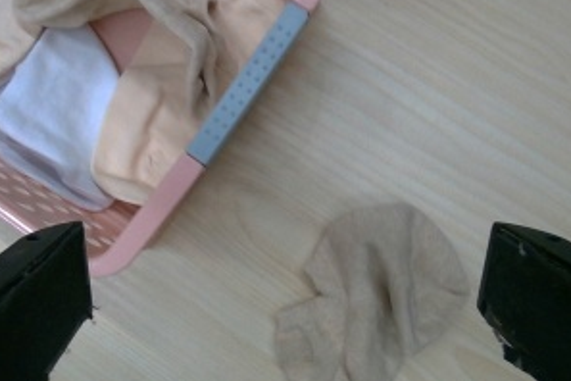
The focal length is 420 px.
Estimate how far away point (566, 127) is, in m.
0.250
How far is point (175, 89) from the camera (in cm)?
25.4
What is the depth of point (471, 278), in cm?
24.4
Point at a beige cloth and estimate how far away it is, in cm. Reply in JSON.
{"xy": [385, 270], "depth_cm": 24.3}
